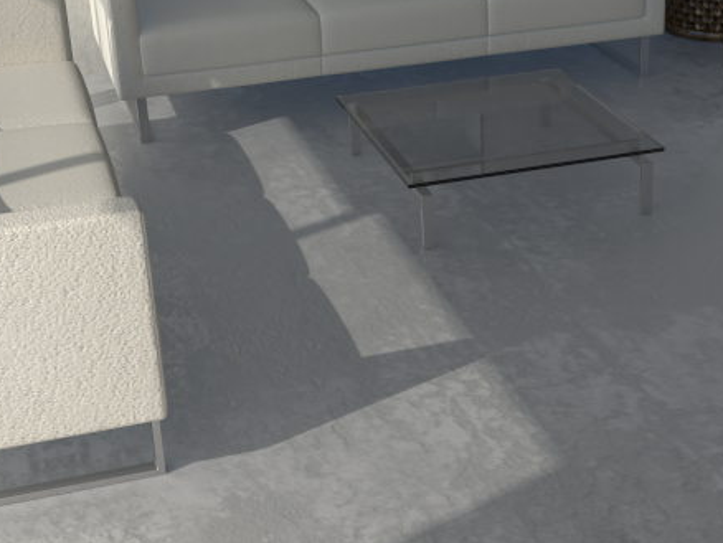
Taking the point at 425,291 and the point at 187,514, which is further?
the point at 425,291

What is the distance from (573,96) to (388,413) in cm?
159

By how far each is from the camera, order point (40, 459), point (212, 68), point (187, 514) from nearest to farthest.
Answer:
point (187, 514), point (40, 459), point (212, 68)

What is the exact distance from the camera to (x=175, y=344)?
3461 mm

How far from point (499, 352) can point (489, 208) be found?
84 centimetres

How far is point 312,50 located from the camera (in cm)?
471

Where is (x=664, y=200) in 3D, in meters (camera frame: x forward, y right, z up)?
(4.09, 0.86, 0.20)

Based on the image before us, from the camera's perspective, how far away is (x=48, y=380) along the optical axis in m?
2.75

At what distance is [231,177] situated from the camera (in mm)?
4412

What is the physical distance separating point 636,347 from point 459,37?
180 cm

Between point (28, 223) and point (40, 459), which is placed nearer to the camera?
point (28, 223)

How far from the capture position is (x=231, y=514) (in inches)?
111

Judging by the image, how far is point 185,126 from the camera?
4848 mm

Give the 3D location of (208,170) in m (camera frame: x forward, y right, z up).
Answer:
(4.47, -0.46, 0.31)

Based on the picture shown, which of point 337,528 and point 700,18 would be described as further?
point 700,18

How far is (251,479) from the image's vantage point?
9.59 feet

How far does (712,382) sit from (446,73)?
233cm

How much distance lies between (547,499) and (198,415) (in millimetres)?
799

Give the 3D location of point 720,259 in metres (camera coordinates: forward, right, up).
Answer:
(3.72, 0.92, 0.03)

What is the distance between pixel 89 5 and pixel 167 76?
842mm

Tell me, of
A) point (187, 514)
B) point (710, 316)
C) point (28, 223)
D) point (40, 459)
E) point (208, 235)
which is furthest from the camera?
point (208, 235)

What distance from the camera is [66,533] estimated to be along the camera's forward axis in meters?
2.80

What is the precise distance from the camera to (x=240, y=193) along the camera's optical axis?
429 cm
